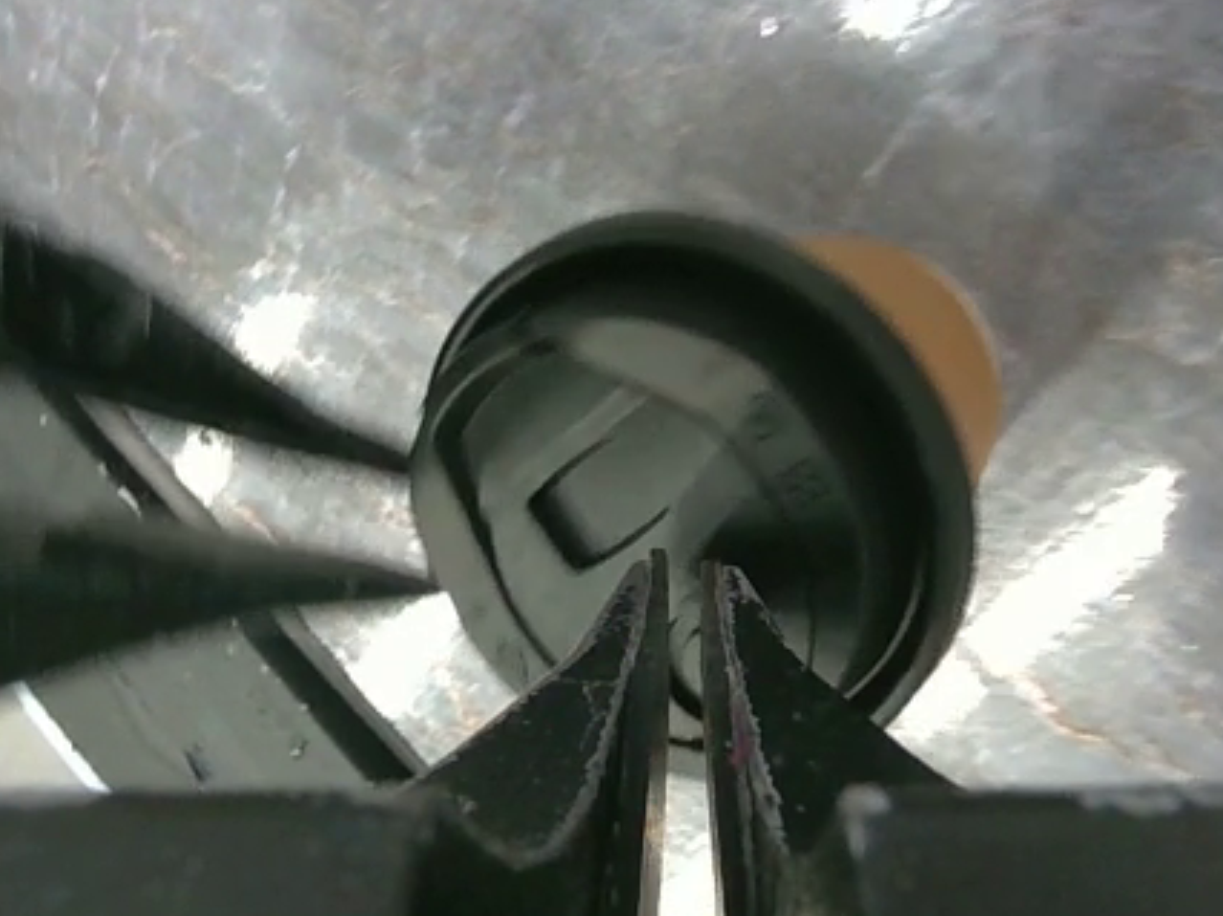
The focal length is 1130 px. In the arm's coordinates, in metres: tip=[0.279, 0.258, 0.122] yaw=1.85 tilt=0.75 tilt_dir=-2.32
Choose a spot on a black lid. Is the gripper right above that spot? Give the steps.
Black lid: at (667, 386)
Where the gripper would land: (694, 581)
Gap right in the picture ≈ -0.004 m
Gap up in the picture ≈ 0.027 m
Picture right, in the arm's axes = (cos(yaw), sin(yaw)) = (cos(1.85), sin(1.85)) = (-0.276, 0.961)
Picture up, in the arm's axes = (-sin(yaw), cos(yaw)) = (-0.961, -0.276)
Move = gap right * picture right + gap up * picture up = -0.004 * (-0.276, 0.961) + 0.027 * (-0.961, -0.276) = (-0.025, -0.011) m
Goal = tip + move = (0.279, 0.258) + (-0.025, -0.011) = (0.254, 0.247) m
Length of the move = sqrt((-0.025)^2 + (-0.011)^2) = 0.027 m
Lined up (within 0.02 m)? 0.027 >= 0.02, so no
